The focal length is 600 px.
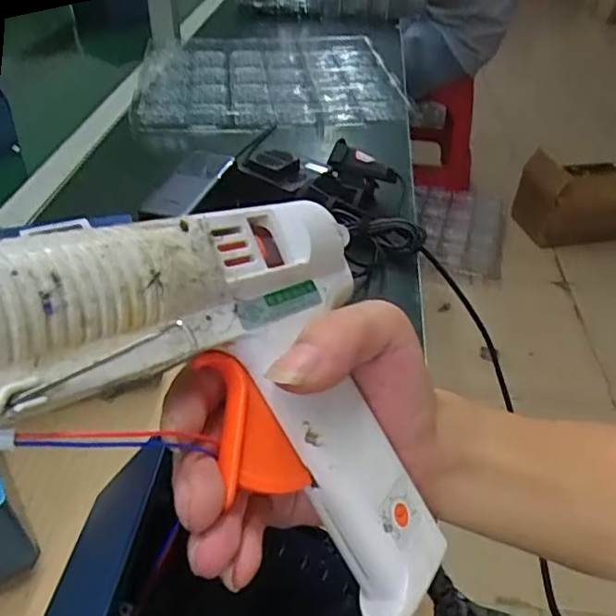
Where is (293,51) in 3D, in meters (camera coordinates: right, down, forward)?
(-0.024, -0.433, 1.005)

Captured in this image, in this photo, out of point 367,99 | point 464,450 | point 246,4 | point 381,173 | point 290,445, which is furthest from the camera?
point 246,4

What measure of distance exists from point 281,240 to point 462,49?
1864mm

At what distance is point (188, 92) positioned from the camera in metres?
0.857

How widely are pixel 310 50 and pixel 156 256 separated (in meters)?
0.943

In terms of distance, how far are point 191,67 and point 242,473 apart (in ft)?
2.826

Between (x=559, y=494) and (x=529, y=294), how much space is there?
160.4 cm

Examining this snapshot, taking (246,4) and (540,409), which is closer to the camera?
(246,4)

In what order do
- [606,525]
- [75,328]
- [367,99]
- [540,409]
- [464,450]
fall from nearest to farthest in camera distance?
[75,328] < [464,450] < [606,525] < [367,99] < [540,409]

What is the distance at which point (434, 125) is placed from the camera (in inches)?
85.52

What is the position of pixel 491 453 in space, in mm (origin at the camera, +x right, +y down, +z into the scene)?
(90, 72, 293)

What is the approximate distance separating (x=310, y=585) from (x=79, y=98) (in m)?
1.150

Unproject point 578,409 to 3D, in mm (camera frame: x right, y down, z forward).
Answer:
(691, 259, 1522)

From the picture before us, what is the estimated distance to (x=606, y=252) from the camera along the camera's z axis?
1891 mm

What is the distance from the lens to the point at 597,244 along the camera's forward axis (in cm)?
188.0

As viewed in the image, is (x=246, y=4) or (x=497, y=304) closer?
(x=246, y=4)

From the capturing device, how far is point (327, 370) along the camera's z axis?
203 millimetres

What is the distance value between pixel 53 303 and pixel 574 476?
27.7 centimetres

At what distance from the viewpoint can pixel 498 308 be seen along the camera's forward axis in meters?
1.770

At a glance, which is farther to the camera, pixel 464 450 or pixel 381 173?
pixel 381 173

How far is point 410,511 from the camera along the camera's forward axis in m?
0.233

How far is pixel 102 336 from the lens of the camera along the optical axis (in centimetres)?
16.6

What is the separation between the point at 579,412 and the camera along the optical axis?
152.3 cm
